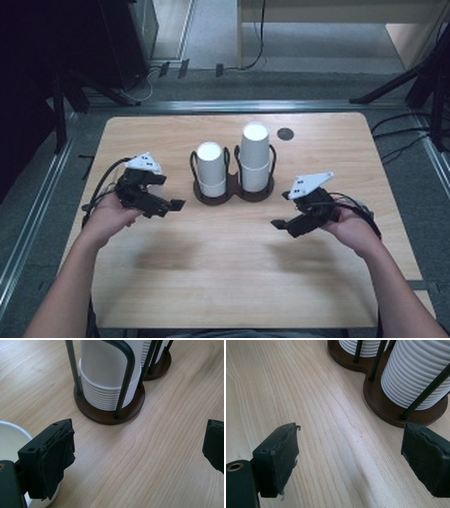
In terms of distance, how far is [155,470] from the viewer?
19.4 centimetres

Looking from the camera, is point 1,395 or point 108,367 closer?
point 108,367

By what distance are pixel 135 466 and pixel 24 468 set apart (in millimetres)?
150

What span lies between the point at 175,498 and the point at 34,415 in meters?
0.216

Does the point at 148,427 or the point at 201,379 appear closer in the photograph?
the point at 148,427

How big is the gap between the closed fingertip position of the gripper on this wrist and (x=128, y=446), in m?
0.100

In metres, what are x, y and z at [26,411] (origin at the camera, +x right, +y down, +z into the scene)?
(-0.120, -0.018, 0.222)

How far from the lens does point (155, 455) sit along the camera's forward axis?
0.202 m

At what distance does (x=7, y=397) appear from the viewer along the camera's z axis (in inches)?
9.09

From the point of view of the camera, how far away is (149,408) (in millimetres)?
234

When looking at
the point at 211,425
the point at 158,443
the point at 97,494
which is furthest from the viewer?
the point at 158,443

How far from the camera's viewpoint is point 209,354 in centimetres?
29.8

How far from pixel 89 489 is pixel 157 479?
8.6cm

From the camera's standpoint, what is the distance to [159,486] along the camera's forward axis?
0.185 metres

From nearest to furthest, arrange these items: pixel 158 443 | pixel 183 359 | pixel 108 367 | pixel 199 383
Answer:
pixel 108 367 → pixel 158 443 → pixel 199 383 → pixel 183 359

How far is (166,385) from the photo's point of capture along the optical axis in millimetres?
256

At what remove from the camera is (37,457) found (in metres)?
0.065

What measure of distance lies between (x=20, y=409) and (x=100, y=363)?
144 millimetres

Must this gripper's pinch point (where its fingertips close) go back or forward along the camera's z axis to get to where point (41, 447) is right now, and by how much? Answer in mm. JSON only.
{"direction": "back", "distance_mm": 43}

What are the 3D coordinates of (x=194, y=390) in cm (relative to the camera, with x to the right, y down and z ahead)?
(14.4, -6.0, 25.5)

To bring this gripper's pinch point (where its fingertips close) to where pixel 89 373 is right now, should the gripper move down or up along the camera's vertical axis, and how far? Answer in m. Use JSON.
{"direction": "up", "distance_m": 0.057}

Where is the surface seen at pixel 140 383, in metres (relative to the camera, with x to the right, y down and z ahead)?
(0.043, -0.061, 0.226)

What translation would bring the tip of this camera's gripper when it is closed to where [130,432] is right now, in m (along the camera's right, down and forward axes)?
(0.008, 0.010, 0.104)

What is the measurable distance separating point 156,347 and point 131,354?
11.6cm

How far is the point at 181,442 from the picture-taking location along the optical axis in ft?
0.695

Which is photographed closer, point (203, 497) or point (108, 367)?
point (108, 367)

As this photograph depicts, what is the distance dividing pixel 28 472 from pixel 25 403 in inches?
7.53
